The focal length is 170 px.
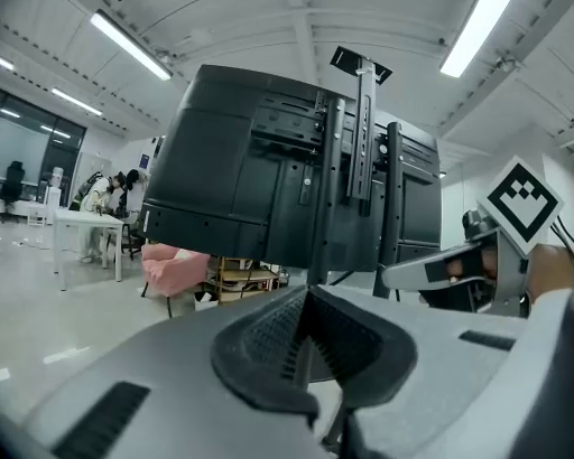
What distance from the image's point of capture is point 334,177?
0.388m

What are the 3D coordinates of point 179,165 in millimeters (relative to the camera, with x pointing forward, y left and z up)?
(456, 330, 186)

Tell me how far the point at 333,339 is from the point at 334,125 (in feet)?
1.503

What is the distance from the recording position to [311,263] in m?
0.406

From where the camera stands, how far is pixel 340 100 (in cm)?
37.8

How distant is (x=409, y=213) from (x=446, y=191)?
429.0 centimetres

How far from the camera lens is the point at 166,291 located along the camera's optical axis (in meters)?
1.437

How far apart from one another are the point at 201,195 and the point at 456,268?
54.7 centimetres

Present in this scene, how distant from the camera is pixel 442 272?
11.5cm

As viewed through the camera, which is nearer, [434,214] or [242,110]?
[242,110]

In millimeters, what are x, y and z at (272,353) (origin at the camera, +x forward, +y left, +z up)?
(82, 9, -66)

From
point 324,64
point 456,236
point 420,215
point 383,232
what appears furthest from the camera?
point 456,236

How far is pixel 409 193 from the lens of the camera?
1.861 feet

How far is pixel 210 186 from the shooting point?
466 millimetres

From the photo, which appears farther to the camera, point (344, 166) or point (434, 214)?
point (434, 214)

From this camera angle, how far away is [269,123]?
1.344 feet

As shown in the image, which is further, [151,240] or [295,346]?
[151,240]

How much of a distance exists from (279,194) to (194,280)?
64.17 inches

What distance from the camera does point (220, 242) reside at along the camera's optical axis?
45.9 centimetres

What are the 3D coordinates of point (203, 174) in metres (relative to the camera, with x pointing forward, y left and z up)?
(0.464, 0.249, 0.157)

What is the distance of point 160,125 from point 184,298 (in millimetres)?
3919

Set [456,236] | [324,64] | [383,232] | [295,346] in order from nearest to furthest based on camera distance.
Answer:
[295,346] → [383,232] → [324,64] → [456,236]

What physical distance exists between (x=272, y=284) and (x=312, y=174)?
82.09 inches
